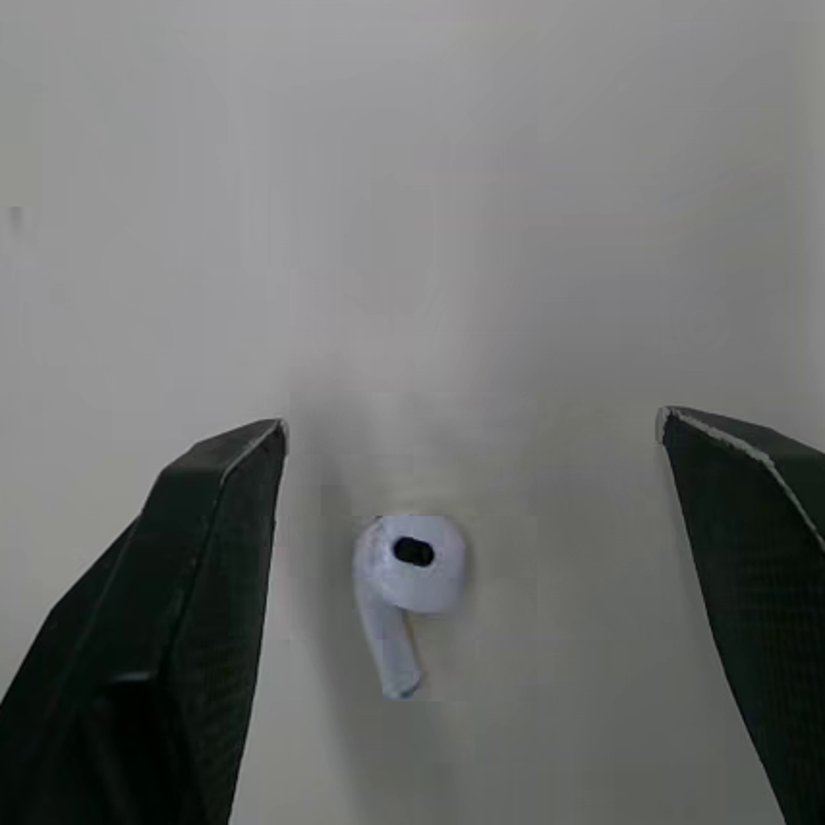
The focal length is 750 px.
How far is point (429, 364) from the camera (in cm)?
11.5
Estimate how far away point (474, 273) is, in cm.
11.3
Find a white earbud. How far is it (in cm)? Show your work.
Pixel: (406, 555)
Edges: (358, 606), (453, 606)
Span in the image = 453 - 358 = 95 px
True span ≈ 1.5 cm
Distance = focal length * true span / span in the image = 750 * 1.5 / 95 = 11.8 cm
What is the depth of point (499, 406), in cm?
11.6
